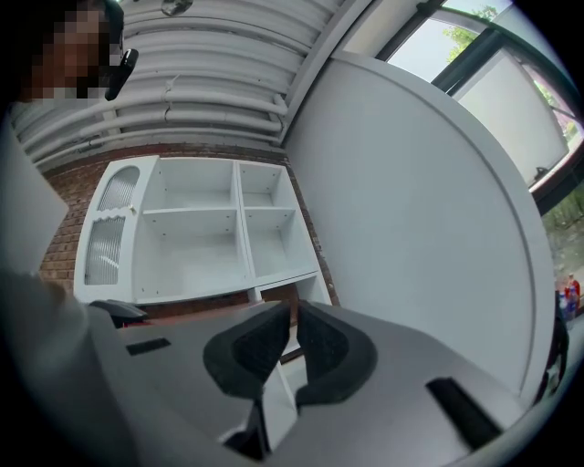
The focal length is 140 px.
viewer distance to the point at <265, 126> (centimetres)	102.8
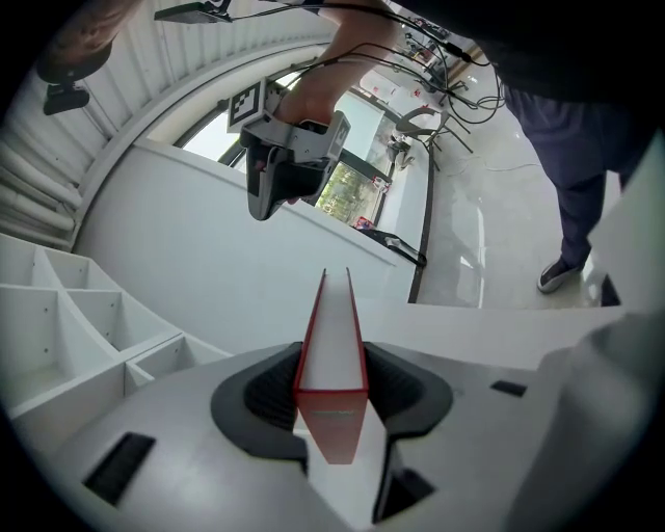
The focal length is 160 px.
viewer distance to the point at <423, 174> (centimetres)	146.6
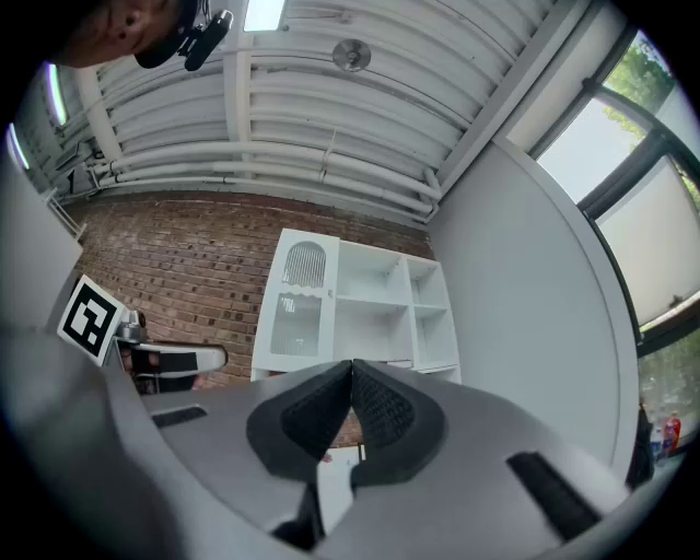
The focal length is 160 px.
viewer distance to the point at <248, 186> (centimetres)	121.8
